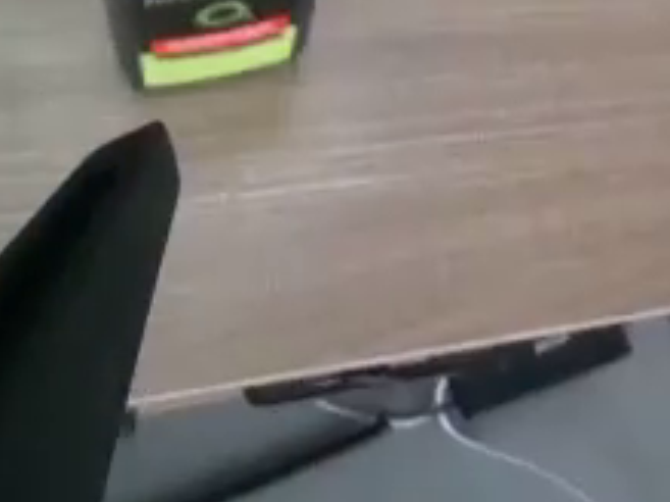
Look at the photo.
Prompt: I need the actual distance from the spot at pixel [582, 157] to the spot at pixel [68, 123], not the on-screen one. [cm] Digits only.
Response: 19.2

Prompt: What is the direct line distance between the spot at pixel [491, 325] and the spot at pixel [561, 120] (cm)? Digits only.
Response: 8.8

Prompt: How far off is the spot at pixel [68, 123] from whoever took this picture (cm)? Digits only.
Response: 36.5

Prompt: Between the spot at pixel [582, 157] and the spot at pixel [169, 448], what's closest to the camera?
Response: spot at pixel [582, 157]

Prompt: Say the depth of the spot at pixel [561, 120]. [cm] Digits only.
Response: 38.9

Prompt: Find the depth of the spot at pixel [472, 313]. [cm] Digits only.
Response: 37.0

Prompt: How far back from the lens is the spot at pixel [491, 325] (cm)? Digits only.
Response: 37.1

Prompt: Camera-to-spot at pixel [567, 133] range (cm)? Digits only.
Response: 38.9

